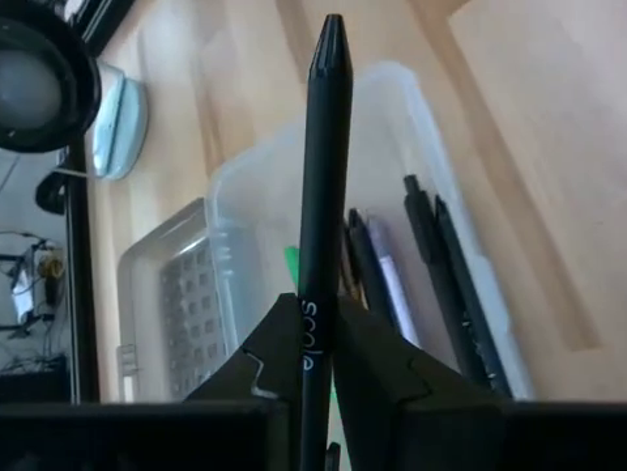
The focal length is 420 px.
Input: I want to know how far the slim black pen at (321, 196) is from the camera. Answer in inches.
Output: around 3.0 in
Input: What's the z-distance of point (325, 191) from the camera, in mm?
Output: around 77 mm
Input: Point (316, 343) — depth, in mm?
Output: around 82 mm
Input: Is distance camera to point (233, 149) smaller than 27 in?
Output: yes
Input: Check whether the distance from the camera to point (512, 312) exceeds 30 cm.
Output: no
